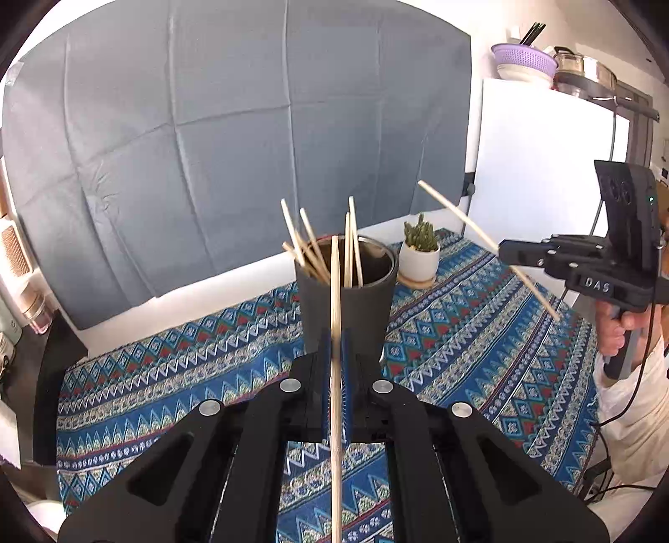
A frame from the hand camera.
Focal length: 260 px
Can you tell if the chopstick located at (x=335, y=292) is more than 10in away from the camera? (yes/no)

No.

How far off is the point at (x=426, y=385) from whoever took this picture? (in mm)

Roughly 305mm.

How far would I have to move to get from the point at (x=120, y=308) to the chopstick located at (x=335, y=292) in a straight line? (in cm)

Roughly 52.0cm.

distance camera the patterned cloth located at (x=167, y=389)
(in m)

Roughly 0.289m.

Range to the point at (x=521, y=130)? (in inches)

Roughly 21.4in.

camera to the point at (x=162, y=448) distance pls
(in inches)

Roughly 1.8in.

